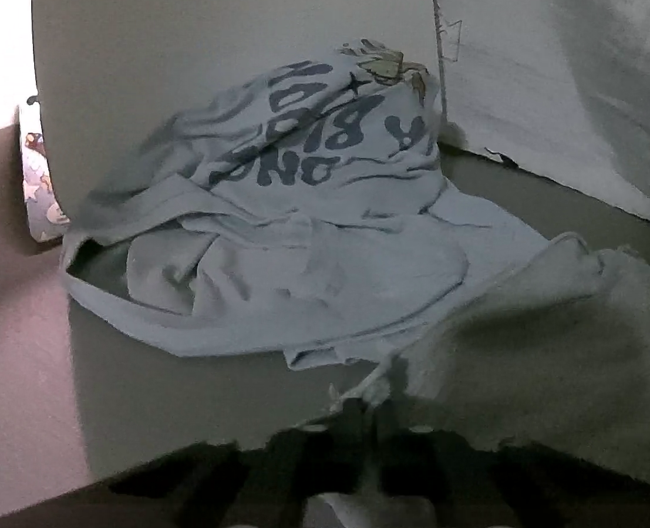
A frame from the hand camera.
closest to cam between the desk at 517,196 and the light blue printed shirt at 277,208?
The light blue printed shirt.
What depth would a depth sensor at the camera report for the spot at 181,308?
Estimated at 8.8 inches.
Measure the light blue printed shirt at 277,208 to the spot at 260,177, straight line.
Approximately 1.1 inches.
